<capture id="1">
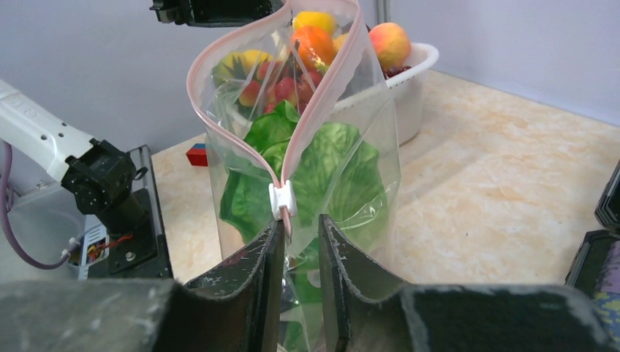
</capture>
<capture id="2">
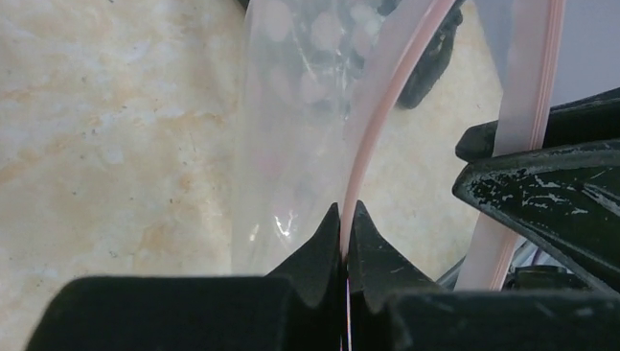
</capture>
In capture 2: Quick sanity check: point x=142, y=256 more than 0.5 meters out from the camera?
nope
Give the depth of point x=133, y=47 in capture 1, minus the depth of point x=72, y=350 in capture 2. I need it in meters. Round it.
0.65
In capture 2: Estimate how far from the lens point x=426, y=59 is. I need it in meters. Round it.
0.49
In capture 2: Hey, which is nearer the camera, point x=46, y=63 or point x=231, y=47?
point x=46, y=63
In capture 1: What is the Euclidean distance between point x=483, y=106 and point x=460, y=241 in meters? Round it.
0.35
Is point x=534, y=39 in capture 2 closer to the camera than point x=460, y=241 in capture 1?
yep
